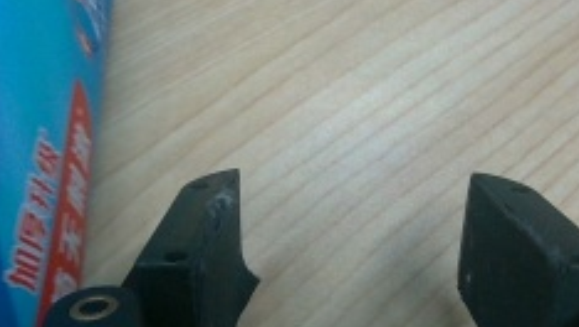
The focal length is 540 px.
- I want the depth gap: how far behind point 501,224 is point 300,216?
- About 4 centimeters.
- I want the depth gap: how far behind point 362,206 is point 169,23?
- About 3 centimeters.
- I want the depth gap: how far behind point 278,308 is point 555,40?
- About 4 centimeters.
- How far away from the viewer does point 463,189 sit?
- About 12 centimeters.
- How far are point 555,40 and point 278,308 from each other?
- About 11 centimeters.
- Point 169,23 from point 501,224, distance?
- About 11 centimeters.
